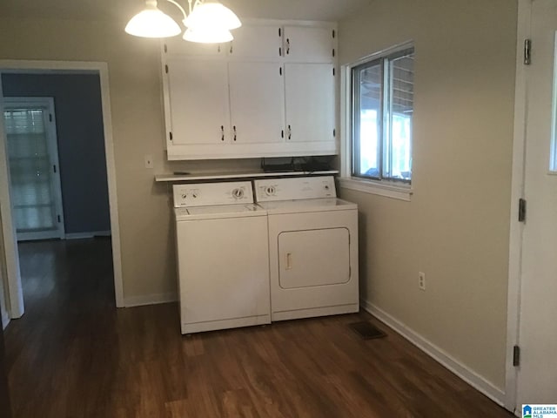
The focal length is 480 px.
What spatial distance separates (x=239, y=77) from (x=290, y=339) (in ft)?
6.61

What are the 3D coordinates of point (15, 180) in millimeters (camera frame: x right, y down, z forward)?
(-3905, -420, 7121)

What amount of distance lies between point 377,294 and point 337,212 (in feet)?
2.29

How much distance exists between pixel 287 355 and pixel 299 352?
9 centimetres

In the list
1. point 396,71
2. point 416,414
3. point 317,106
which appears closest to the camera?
point 416,414

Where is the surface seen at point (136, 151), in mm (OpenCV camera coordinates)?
(-1168, -468, 3939)

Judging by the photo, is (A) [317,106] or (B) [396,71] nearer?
(B) [396,71]

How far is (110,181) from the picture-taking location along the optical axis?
3.89 metres

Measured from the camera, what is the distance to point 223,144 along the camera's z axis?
3.80m

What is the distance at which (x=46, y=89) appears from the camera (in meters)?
6.94

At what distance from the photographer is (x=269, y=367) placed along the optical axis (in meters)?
2.88

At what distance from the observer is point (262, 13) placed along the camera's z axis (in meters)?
3.61

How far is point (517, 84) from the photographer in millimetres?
2172

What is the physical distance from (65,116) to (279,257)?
16.5ft

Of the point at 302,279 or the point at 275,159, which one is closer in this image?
the point at 302,279

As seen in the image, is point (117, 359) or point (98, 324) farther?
point (98, 324)

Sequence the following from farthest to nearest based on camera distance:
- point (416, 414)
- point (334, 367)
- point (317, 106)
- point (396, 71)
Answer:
point (317, 106) → point (396, 71) → point (334, 367) → point (416, 414)

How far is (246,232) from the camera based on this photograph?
3441 millimetres

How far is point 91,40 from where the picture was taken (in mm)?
3752

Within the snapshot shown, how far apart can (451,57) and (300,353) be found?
1975 millimetres

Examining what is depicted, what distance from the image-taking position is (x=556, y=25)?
6.49ft

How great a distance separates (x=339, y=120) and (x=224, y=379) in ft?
7.57

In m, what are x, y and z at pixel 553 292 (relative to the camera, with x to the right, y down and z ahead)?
(1.20, 0.36, 2.08)
